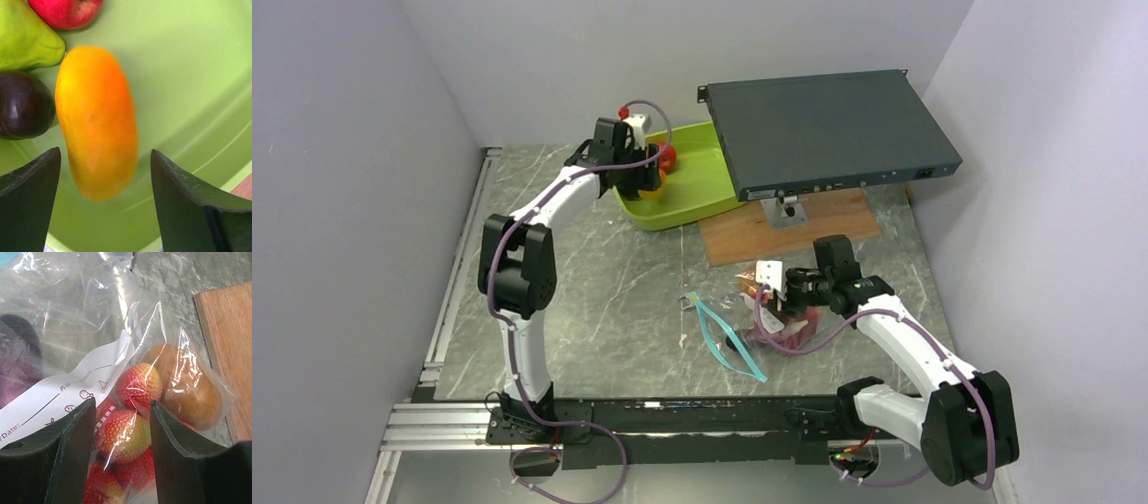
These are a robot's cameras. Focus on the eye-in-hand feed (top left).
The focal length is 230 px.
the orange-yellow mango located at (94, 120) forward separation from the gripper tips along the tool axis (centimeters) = 2.0
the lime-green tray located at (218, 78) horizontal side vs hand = right
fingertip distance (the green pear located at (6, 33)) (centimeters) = 12.3
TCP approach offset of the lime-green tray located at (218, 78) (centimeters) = 13.9
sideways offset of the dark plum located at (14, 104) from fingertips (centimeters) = left: 7.4
